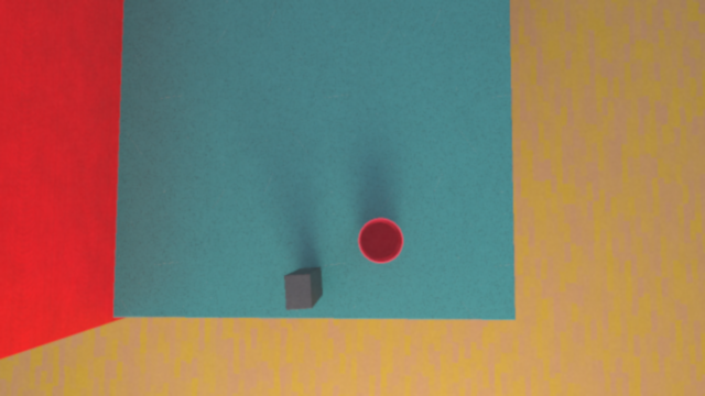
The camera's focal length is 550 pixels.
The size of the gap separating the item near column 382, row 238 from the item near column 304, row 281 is 9.4 cm.
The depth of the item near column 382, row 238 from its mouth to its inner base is 11.2 cm.
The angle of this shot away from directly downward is 4°.
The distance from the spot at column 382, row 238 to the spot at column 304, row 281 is 27.4 cm.
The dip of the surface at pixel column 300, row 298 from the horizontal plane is 0°.
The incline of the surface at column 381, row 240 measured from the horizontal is 0°.
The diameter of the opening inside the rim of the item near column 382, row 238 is 8.2 cm.
